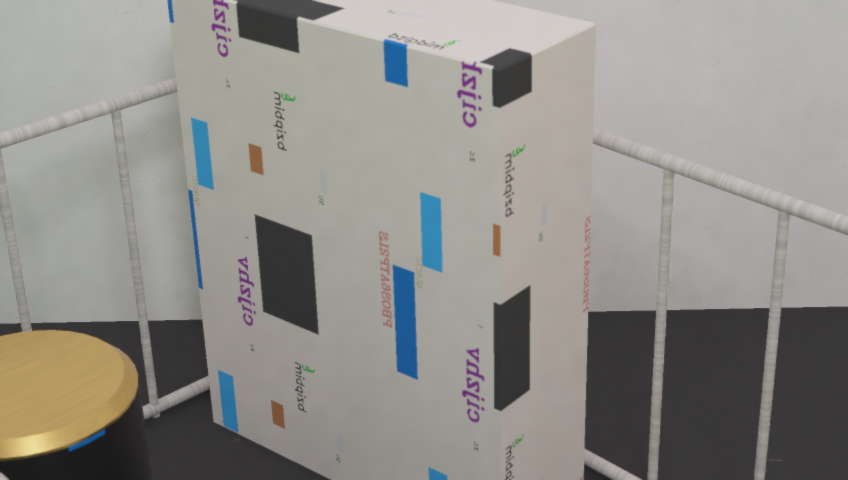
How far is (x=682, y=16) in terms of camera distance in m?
0.660

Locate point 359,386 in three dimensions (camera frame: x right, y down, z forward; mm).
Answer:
(-25, 57, 575)

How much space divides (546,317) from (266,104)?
130 mm

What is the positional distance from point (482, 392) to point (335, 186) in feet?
0.303

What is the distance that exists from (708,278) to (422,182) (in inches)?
10.07

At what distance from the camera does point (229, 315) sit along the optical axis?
613 millimetres

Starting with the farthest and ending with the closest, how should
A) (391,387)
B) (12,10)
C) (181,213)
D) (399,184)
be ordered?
(181,213) > (12,10) > (391,387) > (399,184)

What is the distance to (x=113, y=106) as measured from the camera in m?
0.586

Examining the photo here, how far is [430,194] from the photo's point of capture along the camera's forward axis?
20.08 inches

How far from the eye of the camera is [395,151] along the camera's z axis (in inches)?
20.20

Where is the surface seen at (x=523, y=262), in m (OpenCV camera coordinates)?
(0.035, 0.008, 0.512)

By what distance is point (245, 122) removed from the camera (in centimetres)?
56.0

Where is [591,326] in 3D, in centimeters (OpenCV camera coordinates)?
(8.2, 4.2, 71.7)

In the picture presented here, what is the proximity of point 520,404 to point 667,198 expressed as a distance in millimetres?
92

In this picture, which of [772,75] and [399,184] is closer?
[399,184]

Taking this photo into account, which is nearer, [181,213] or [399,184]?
[399,184]

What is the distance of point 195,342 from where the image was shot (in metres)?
0.713

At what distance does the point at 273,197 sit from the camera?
566 mm

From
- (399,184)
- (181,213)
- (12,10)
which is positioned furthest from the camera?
(181,213)

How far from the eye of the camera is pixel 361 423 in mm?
583

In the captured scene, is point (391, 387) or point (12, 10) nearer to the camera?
point (391, 387)

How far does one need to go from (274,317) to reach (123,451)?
0.428 ft

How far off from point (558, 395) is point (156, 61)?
25.0cm
